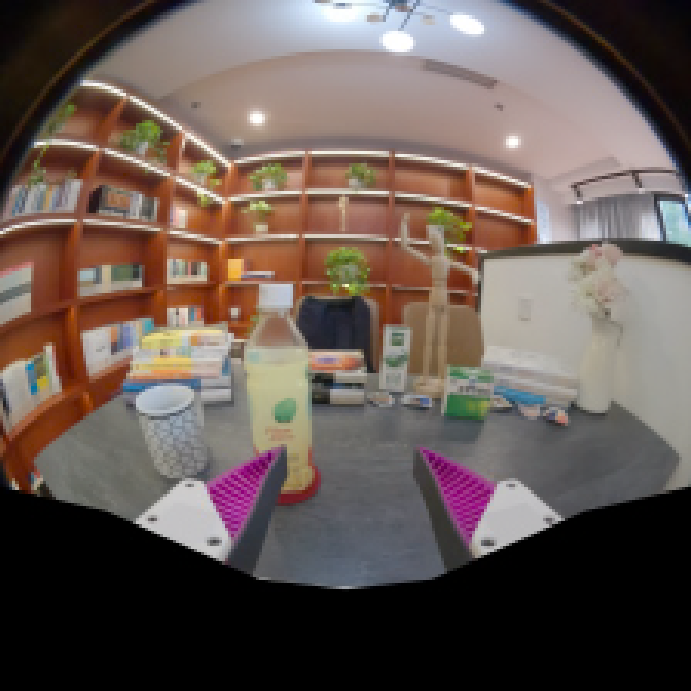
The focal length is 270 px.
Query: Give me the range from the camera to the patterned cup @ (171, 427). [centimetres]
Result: approx. 22.8 cm
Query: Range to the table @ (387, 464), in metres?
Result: approx. 0.318 m
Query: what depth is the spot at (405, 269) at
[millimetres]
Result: approx. 2449 mm
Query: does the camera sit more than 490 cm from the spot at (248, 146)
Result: no
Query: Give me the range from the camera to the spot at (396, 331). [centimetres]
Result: approx. 52.2 cm
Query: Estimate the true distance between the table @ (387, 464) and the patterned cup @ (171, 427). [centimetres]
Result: approx. 26.1 cm
